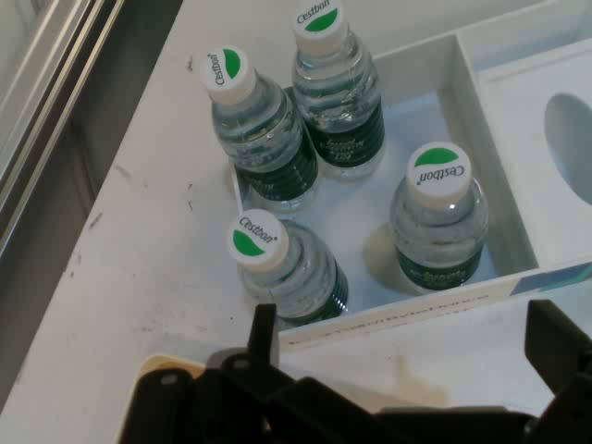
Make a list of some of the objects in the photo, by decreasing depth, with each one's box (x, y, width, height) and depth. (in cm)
1. beige tray: [134, 355, 71, 34], 47.9 cm
2. white compartment tray: [282, 0, 310, 345], 41.6 cm
3. clear plastic water bottle: [201, 46, 117, 167], 36.9 cm
4. clear plastic water bottle: [292, 0, 93, 179], 36.5 cm
5. clear plastic water bottle: [228, 210, 120, 116], 31.2 cm
6. clear plastic water bottle: [391, 142, 97, 148], 29.6 cm

